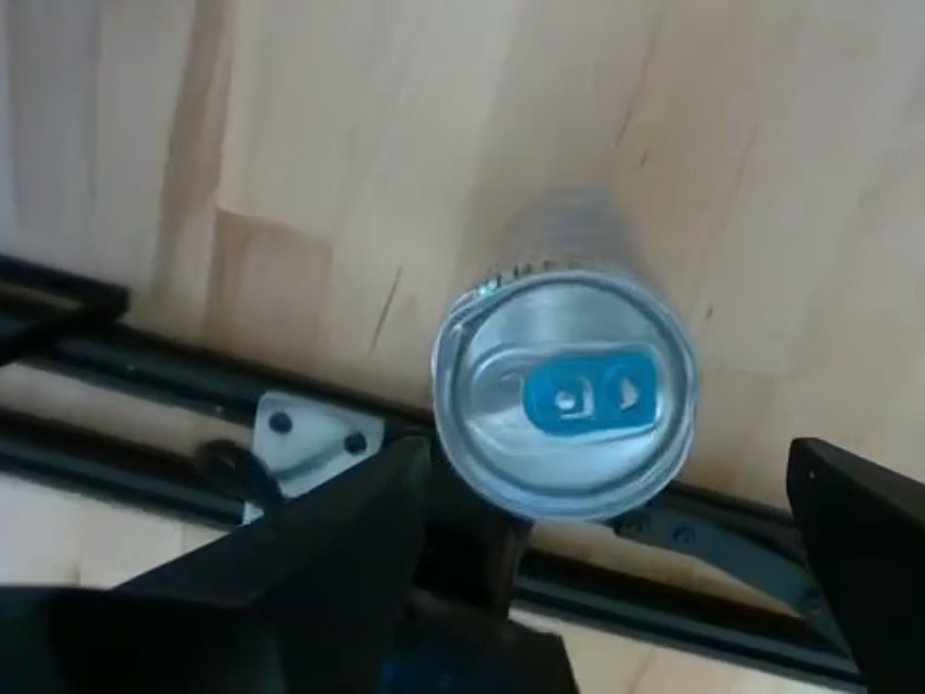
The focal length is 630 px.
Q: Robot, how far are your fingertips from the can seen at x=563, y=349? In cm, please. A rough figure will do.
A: I'd put it at 2 cm.
